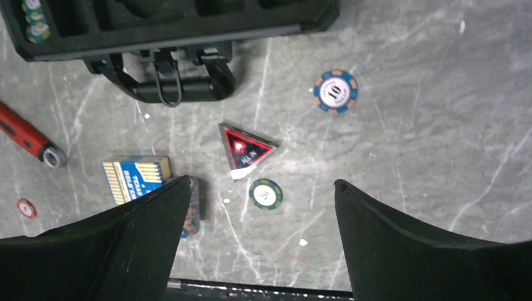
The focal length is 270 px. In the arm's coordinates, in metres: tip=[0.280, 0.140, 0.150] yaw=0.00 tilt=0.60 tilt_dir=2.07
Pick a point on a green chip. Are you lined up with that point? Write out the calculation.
Green chip: at (265, 190)
Going straight down, the gripper lands at: (310, 122)
Error right in the picture ≈ -0.049 m
Error up in the picture ≈ -0.085 m
Picture right, in the arm's axes = (cos(yaw), sin(yaw)) = (cos(0.00), sin(0.00)) = (1.000, 0.000)
Picture up, in the arm's axes = (-sin(yaw), cos(yaw)) = (0.000, 1.000)
Move = error right · picture right + error up · picture up = -0.049 · (1.000, 0.000) + (-0.085) · (0.000, 1.000) = (-0.049, -0.085) m
Goal = tip + move = (0.280, 0.140) + (-0.049, -0.085) = (0.231, 0.055) m
Length of the move = √((-0.049)² + (-0.085)²) = 0.098 m
Lined up (within 0.02 m)? 0.098 ≥ 0.02, so no
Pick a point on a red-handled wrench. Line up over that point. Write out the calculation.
Red-handled wrench: at (15, 126)
Going straight down, the gripper lands at: (310, 122)
Error right in the picture ≈ -0.420 m
Error up in the picture ≈ -0.033 m
Picture right, in the arm's axes = (cos(yaw), sin(yaw)) = (cos(0.00), sin(0.00)) = (1.000, 0.000)
Picture up, in the arm's axes = (-sin(yaw), cos(yaw)) = (0.000, 1.000)
Move = error right · picture right + error up · picture up = -0.420 · (1.000, 0.000) + (-0.033) · (0.000, 1.000) = (-0.420, -0.033) m
Goal = tip + move = (0.280, 0.140) + (-0.420, -0.033) = (-0.140, 0.107) m
Length of the move = √((-0.420)² + (-0.033)²) = 0.421 m
Lined up to begin with (within 0.02 m)? 0.421 ≥ 0.02, so no
